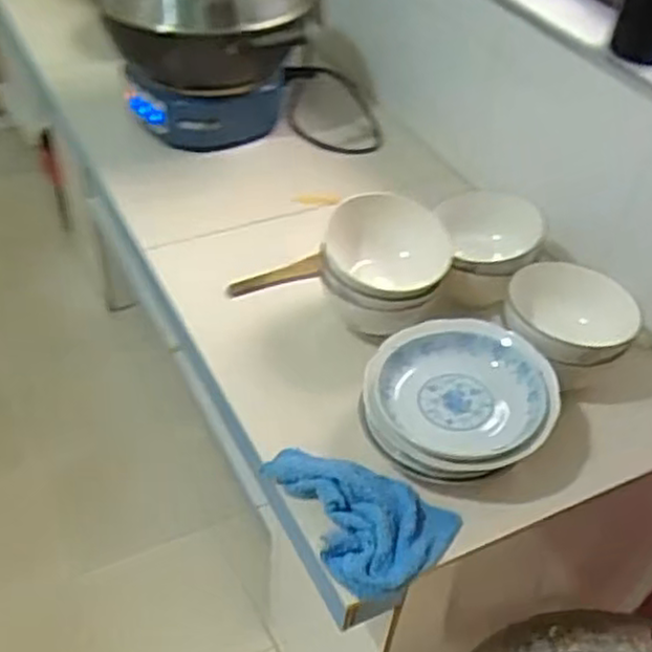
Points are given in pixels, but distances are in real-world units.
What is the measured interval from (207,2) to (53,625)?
1.11m

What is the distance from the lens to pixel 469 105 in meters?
1.21

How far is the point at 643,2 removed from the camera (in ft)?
3.19

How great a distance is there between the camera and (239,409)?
0.89 metres

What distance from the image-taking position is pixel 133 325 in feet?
6.29

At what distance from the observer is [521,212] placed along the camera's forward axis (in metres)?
1.06

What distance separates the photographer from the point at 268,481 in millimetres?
791

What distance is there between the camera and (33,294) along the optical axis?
73.30 inches

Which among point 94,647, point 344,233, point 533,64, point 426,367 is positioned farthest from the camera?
point 94,647

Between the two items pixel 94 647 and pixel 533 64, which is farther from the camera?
pixel 94 647

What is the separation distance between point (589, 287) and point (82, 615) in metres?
1.08

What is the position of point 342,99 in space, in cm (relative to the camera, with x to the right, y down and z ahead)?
(2.7, -39.9, 140.3)

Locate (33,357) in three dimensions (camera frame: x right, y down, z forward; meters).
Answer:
(-0.721, 0.081, 1.837)

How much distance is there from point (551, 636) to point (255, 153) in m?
0.93

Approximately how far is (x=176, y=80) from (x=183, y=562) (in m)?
0.89

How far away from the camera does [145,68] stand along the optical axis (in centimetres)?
119.7

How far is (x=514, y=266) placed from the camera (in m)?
0.97

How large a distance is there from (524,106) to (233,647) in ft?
3.49

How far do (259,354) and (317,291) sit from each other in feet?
0.48

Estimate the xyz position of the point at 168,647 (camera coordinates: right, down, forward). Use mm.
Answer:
(-296, 601, 1344)

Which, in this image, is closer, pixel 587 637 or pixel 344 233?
pixel 587 637

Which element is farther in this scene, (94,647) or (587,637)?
(94,647)

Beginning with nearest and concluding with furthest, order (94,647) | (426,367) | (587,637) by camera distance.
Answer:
(587,637), (426,367), (94,647)
